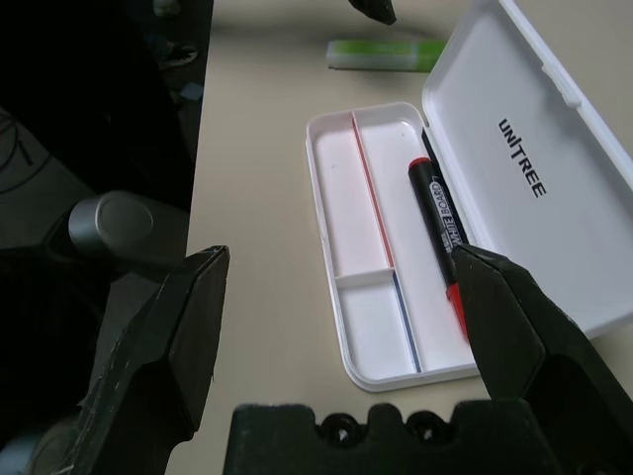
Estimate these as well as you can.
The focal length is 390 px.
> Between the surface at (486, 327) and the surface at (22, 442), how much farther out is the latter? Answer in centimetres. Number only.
21.9
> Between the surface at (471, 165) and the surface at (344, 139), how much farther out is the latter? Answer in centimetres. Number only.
5.6
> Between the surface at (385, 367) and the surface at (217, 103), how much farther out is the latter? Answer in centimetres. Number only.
12.2
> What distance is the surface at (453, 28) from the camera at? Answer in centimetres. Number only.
35.1
